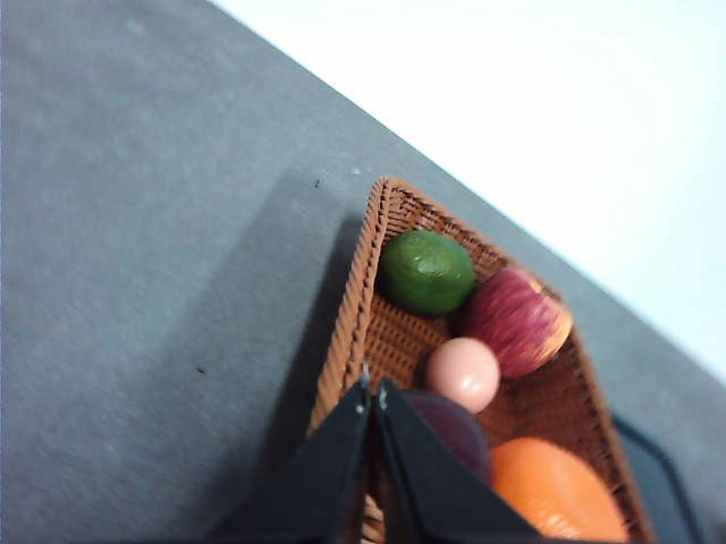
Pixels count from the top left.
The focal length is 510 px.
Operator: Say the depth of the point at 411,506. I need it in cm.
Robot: Maybe 7.6 cm.
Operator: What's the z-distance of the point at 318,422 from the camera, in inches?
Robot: Approximately 7.3 in.
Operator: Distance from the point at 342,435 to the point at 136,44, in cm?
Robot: Close to 45.6 cm.
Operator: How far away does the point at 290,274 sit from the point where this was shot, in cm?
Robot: It's roughly 34.3 cm from the lens.
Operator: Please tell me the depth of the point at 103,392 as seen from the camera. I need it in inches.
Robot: Around 8.3 in.
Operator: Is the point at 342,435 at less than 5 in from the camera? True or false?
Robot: true
